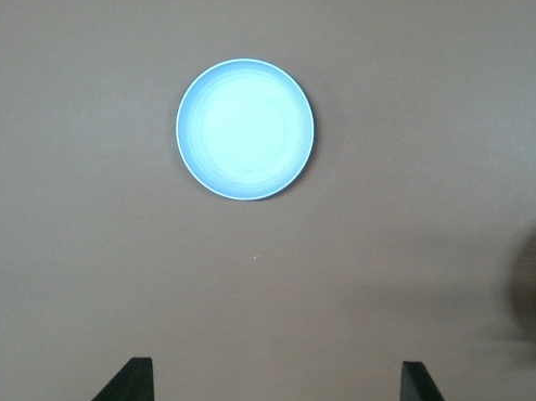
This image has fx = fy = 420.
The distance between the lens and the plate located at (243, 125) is 62 centimetres.
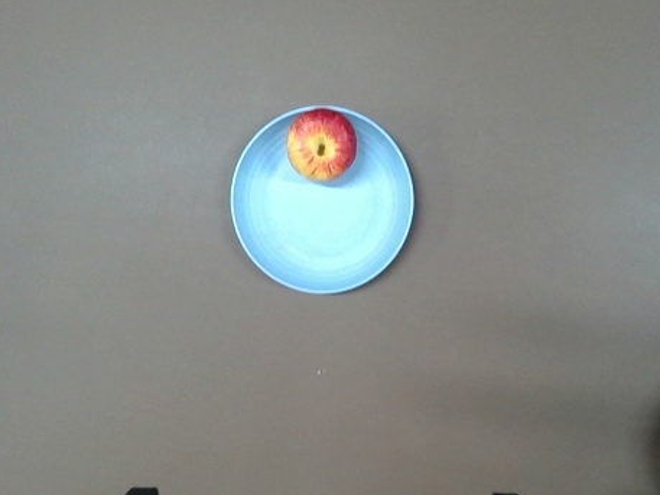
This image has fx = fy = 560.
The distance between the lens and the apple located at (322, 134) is 56 centimetres.
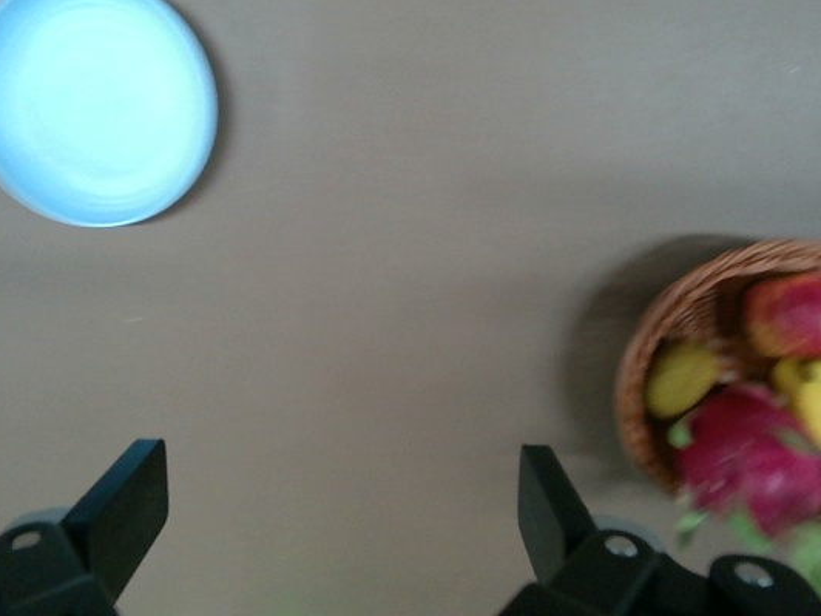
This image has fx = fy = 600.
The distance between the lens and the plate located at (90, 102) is 49 centimetres.
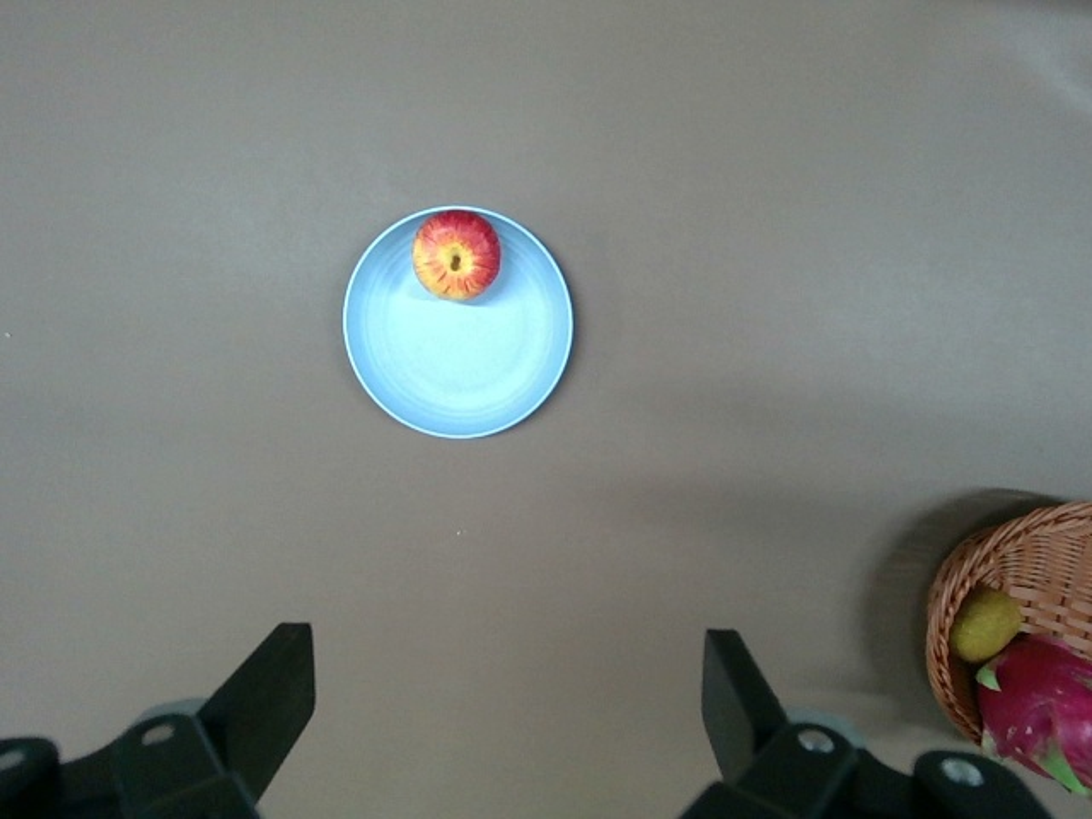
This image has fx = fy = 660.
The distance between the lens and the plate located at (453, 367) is 59 centimetres.
